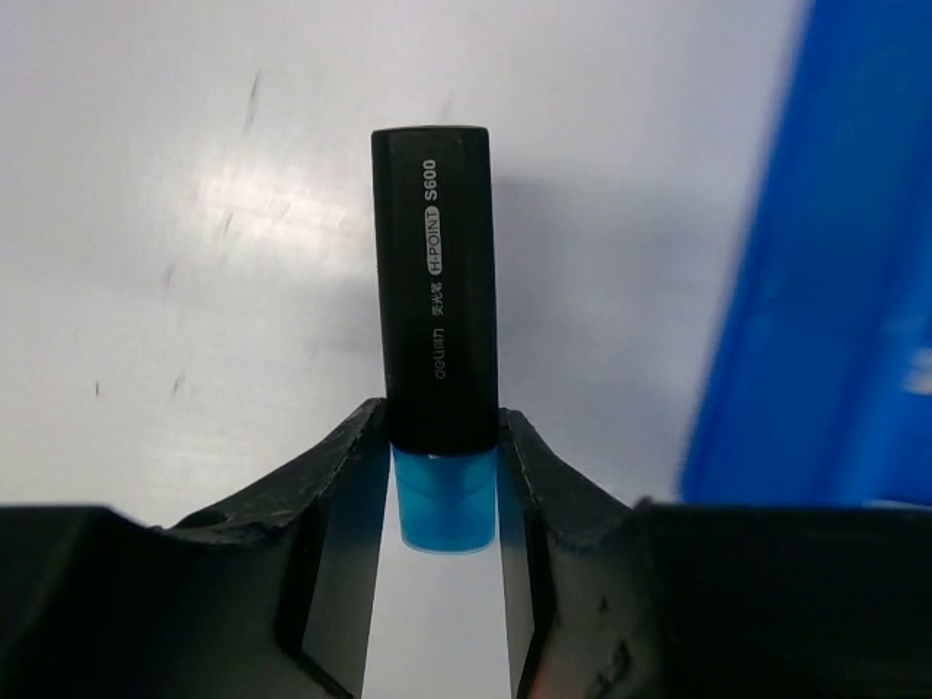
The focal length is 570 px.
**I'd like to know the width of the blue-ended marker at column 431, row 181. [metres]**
Measured across, the blue-ended marker at column 431, row 181 comes to 0.026 metres.

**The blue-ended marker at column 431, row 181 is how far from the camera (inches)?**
The distance from the camera to the blue-ended marker at column 431, row 181 is 4.7 inches.

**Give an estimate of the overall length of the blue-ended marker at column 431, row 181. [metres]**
In the real world, the longest dimension of the blue-ended marker at column 431, row 181 is about 0.102 metres.

